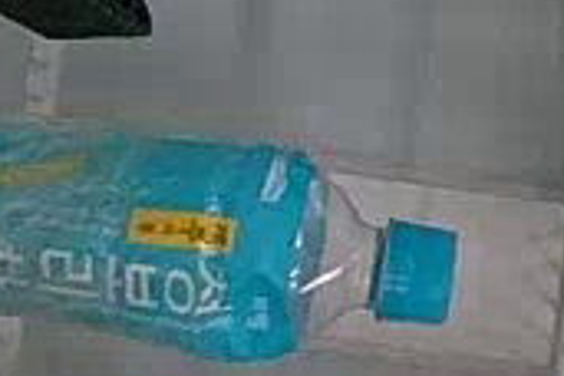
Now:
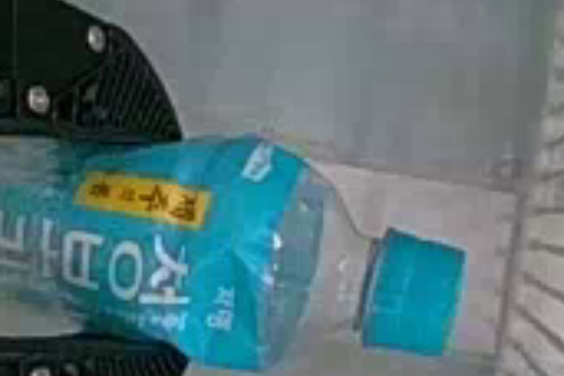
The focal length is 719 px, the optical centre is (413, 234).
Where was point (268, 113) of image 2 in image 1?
[318, 129]
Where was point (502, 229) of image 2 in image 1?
[555, 241]
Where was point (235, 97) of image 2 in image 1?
[285, 113]
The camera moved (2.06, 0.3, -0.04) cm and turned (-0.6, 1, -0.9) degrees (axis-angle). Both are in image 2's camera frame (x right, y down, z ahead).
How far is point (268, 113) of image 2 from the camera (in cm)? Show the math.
Same point in image 1: (318, 129)
Lens distortion: small
Corrected for the turn = (318, 129) rotated by (0.6, -1, 0.9) degrees = (307, 119)
Shift in x = 307 - 268 = 39 px
Pixels from centre = 307 - 413 = -106 px
Depth = (focal length * move right - pixels from centre * move ahead) / shift = (719 * 2.06 - (-106) * (-0.04)) / 39 = (1481.14 - 4.24) / 39 = 1476.9 / 39 = 37.9 cm
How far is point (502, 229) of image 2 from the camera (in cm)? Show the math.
Same point in image 1: (555, 241)
Lens distortion: small
Corrected for the turn = (555, 241) rotated by (0.6, -1, 0.9) degrees = (542, 236)
Shift in x = 542 - 502 = 40 px
Pixels from centre = 542 - 413 = 129 px
Depth = (focal length * move right - pixels from centre * move ahead) / shift = (719 * 2.06 - 129 * (-0.04)) / 40 = (1481.14 - (-5.16)) / 40 = 1486.3 / 40 = 37.2 cm
